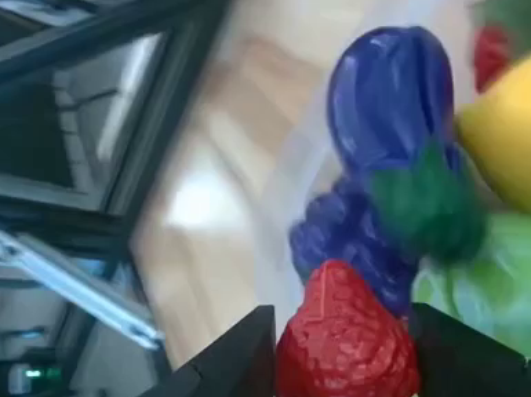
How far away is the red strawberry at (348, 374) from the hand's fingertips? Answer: My estimate: 2.0 cm.
